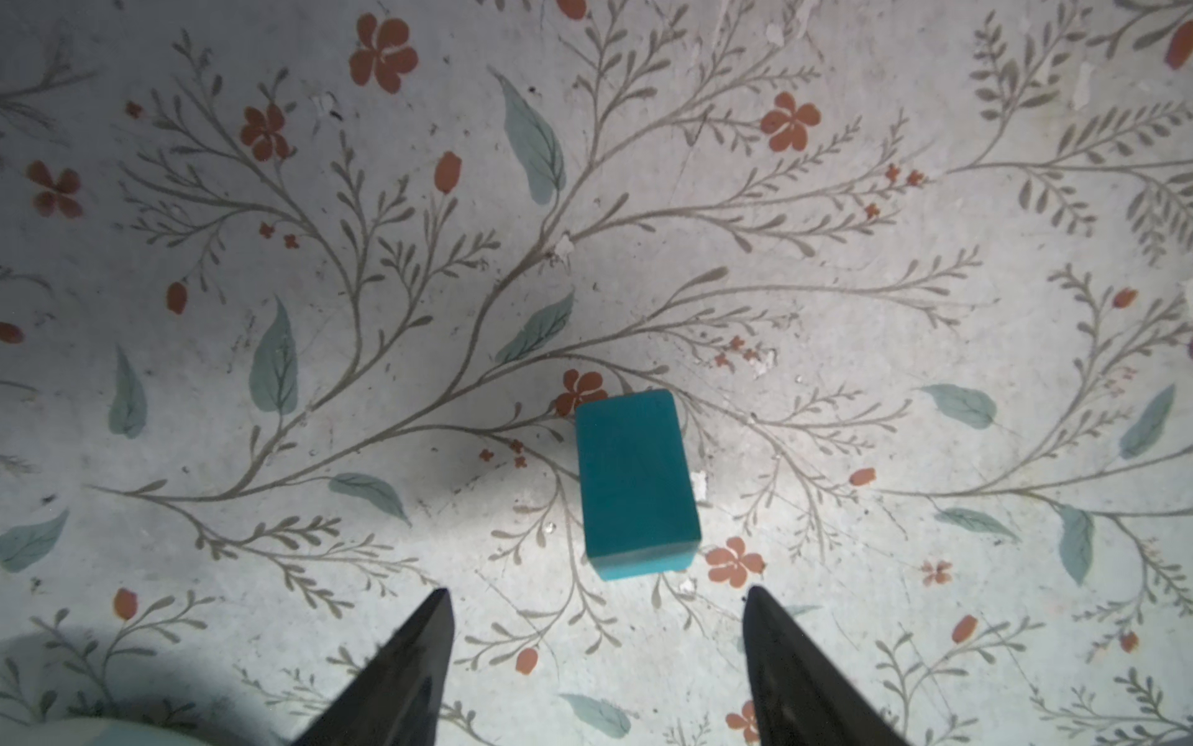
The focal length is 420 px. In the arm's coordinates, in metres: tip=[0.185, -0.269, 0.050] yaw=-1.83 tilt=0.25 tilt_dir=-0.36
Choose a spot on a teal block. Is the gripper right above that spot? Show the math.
Teal block: at (635, 477)
Spot straight below the gripper: (592, 571)
Gap right in the picture: about 0.012 m
Gap up in the picture: about 0.021 m
Picture right, in the arm's axes = (cos(yaw), sin(yaw)) = (cos(-1.83), sin(-1.83)) = (-0.256, -0.967)
Picture up, in the arm's axes = (-sin(yaw), cos(yaw)) = (0.967, -0.256)
Move = gap right * picture right + gap up * picture up = 0.012 * (-0.256, -0.967) + 0.021 * (0.967, -0.256) = (0.017, -0.017) m
Target = tip + move = (0.185, -0.269) + (0.017, -0.017) = (0.202, -0.286) m
Distance to move = sqrt(0.017^2 + (-0.017)^2) = 0.024 m
Lined up (within 0.02 m)? 0.024 >= 0.02, so no
